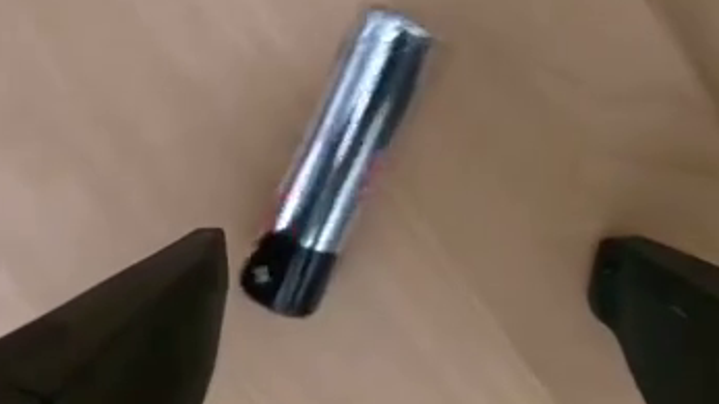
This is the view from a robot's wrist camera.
**Where's the silver-and-black Energizer AA battery located at 363,104 relative to you, gripper frame, all three ways? [inches]**
0.4in left, 1.0in up and 0.0in back in the hand's frame.

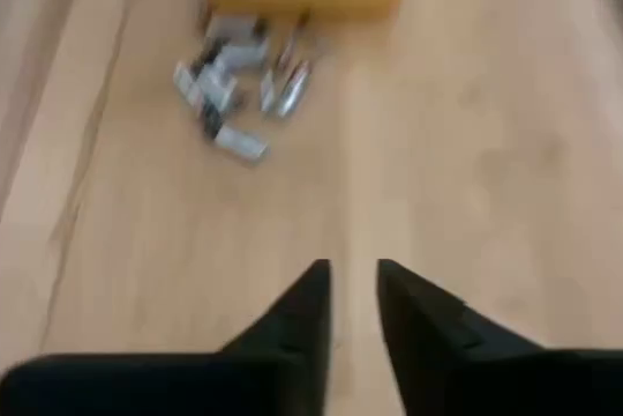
**Where's the silvery battery located at 234,140 relative to you, gripper frame, all three ways? [inches]**
2.9in left, 0.3in up and 7.4in forward in the hand's frame.

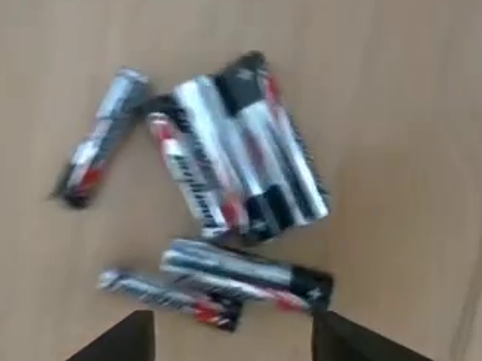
**Where's the silvery Energizer battery located at 82,176 relative to you, gripper frame, all three ways? [inches]**
1.8in left, 1.1in up and 1.8in forward in the hand's frame.

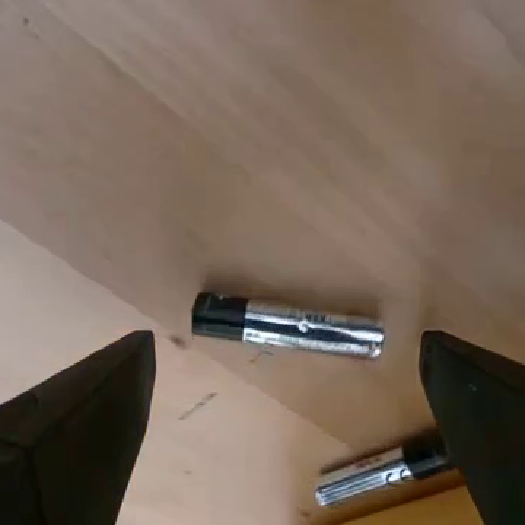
**Where's the silver-and-black Energizer AA battery located at 231,318 relative to you, gripper frame, all three ways? [inches]**
0.6in left, 0.2in up and 0.2in forward in the hand's frame.

